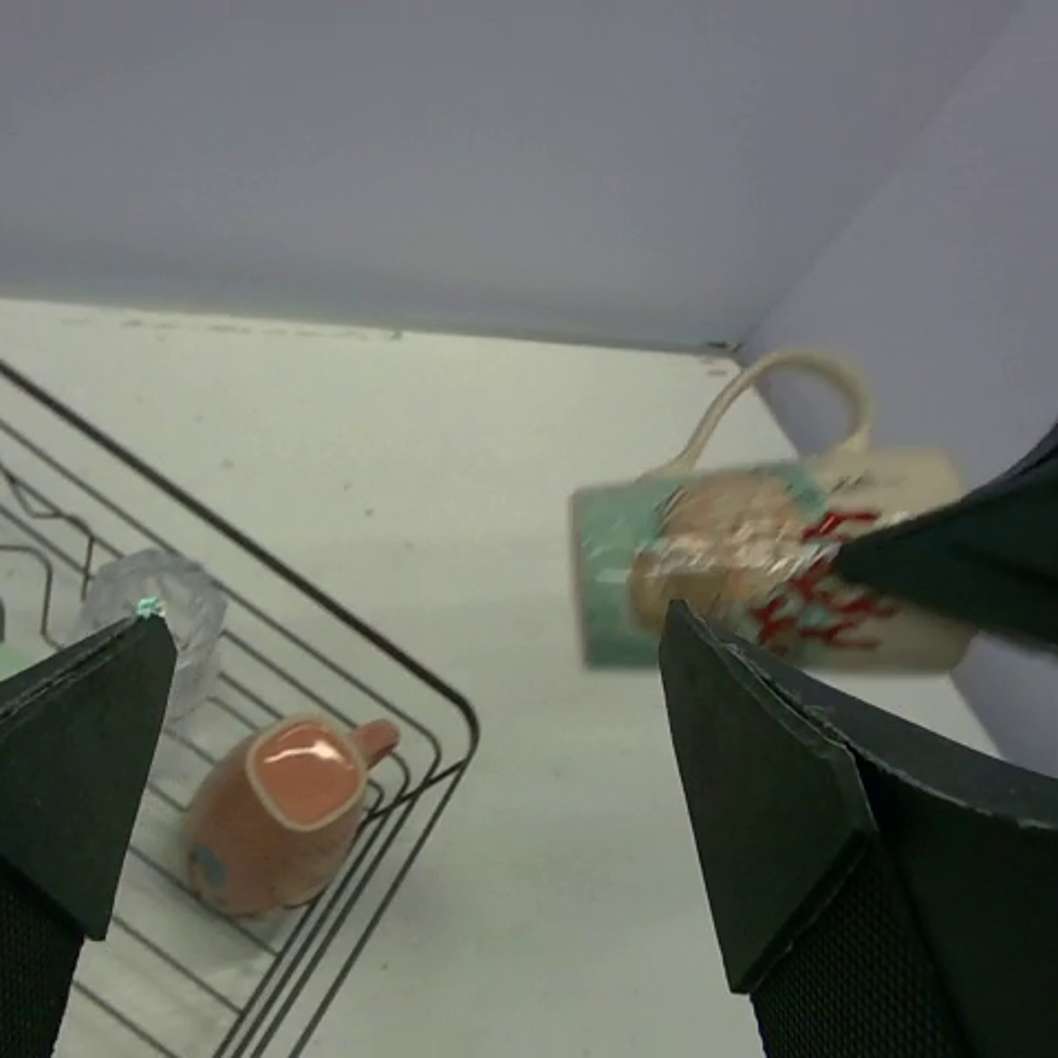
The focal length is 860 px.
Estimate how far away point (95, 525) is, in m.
0.541
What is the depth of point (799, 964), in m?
0.091
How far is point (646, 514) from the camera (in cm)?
32.0
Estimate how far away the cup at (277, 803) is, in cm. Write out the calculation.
Physical size ≈ 7.1 cm
Opposite edges: (209, 773), (352, 837)
Size in pixels = √((352 - 209)² + (837 - 773)²) = 157 px
Depth = focal length · physical size / size in pixels = 860 · 7.1 / 157 = 38.9 cm
